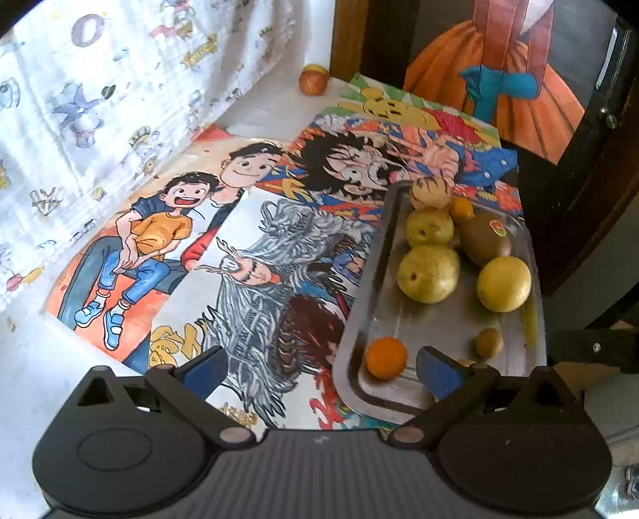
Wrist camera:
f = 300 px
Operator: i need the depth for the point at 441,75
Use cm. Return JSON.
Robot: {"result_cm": 67.8}
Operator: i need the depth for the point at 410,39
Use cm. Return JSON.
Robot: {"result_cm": 61.9}
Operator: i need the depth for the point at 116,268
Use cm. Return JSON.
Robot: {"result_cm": 25.5}
